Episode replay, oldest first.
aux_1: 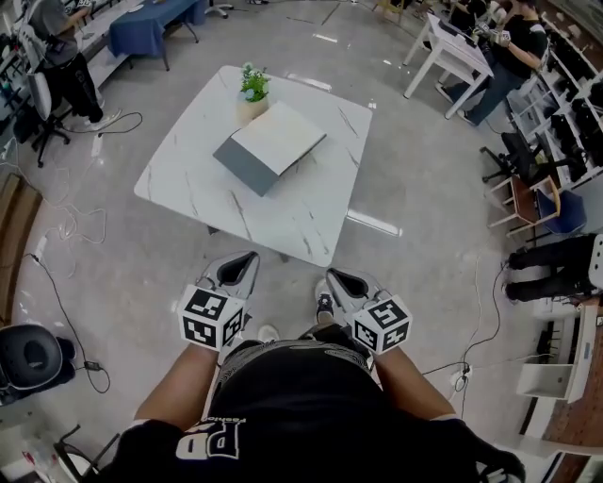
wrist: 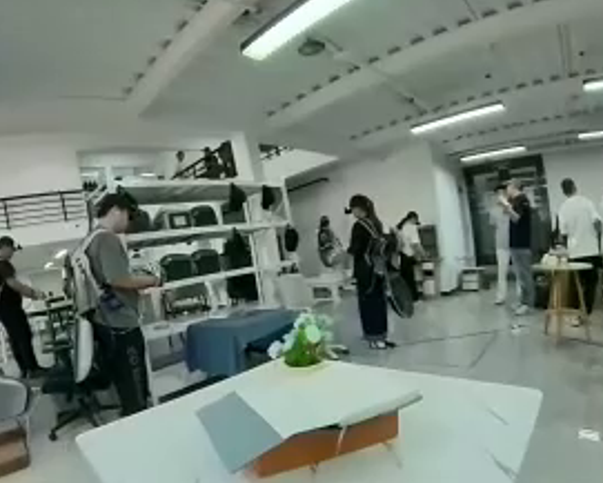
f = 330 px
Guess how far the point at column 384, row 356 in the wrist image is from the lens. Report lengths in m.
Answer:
3.23
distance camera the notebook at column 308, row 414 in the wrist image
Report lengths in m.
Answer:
0.43
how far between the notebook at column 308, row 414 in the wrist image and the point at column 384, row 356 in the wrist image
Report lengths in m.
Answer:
3.03
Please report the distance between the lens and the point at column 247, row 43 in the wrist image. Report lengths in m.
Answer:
2.38
